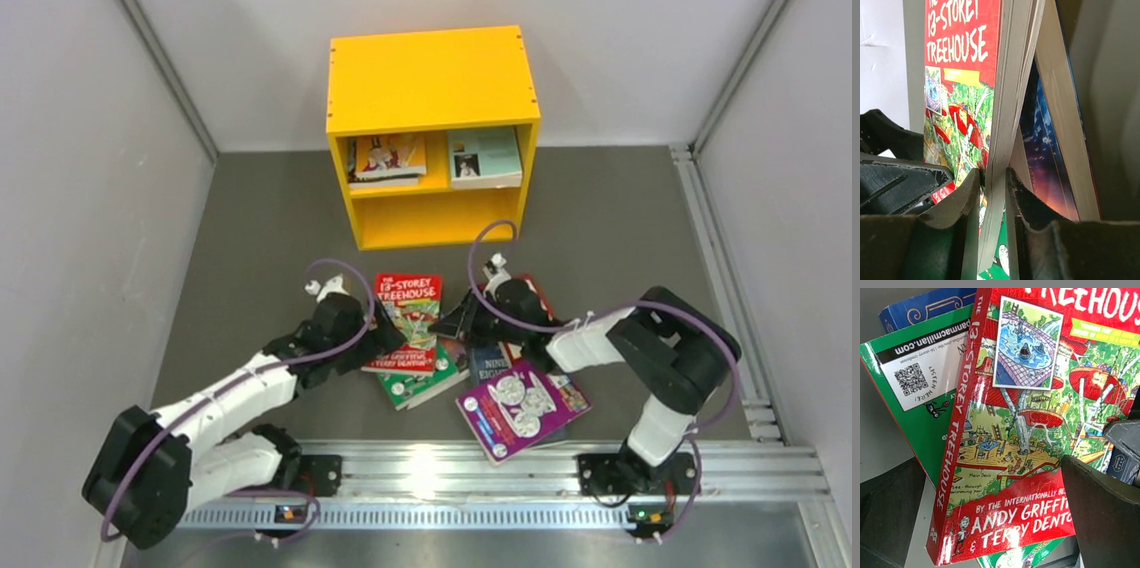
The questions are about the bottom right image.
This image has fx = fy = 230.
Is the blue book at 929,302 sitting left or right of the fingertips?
Confirmed: left.
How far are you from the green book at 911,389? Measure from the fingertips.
6.9 cm, roughly.
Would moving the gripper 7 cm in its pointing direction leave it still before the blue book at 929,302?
no
